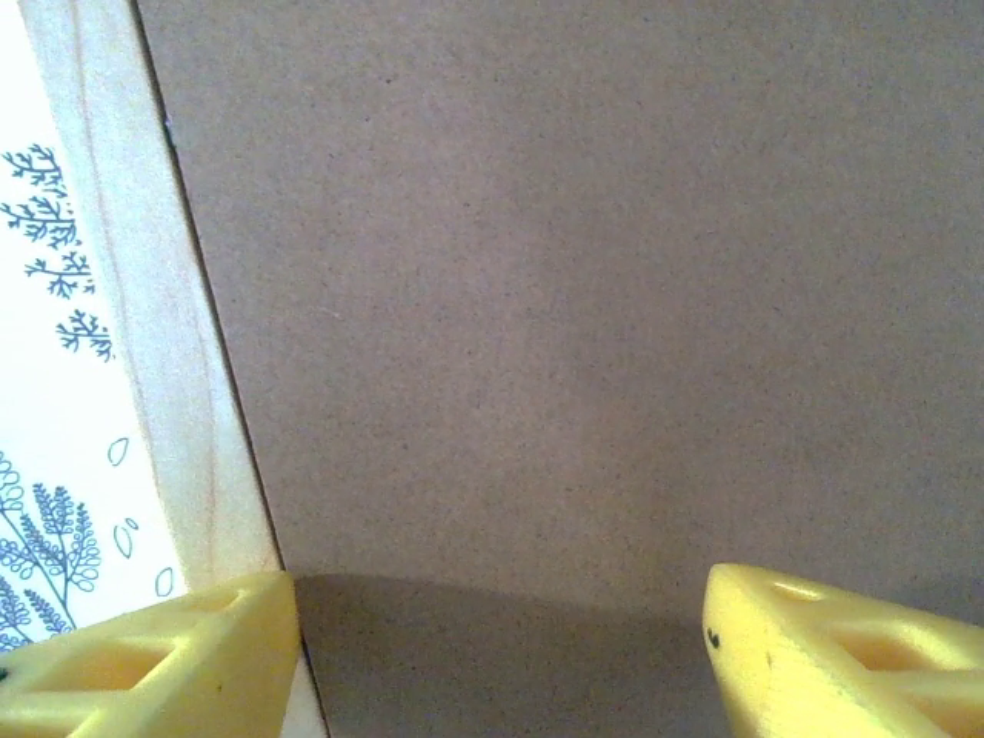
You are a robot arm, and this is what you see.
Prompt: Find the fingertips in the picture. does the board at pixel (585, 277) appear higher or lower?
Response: In the picture, the board at pixel (585, 277) appears higher than the fingertips.

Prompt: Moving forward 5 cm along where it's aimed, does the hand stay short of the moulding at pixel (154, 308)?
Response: No

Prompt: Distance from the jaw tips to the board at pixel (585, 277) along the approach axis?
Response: Close to 4 cm.

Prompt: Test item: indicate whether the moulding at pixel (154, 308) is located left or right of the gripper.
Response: I'm going with left.

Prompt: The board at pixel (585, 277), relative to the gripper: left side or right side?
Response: Pretty sure it's right.

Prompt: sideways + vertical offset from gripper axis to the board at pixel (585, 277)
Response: Shift 1 cm right and 4 cm up.

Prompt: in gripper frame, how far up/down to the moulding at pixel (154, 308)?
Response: Shift 4 cm up.

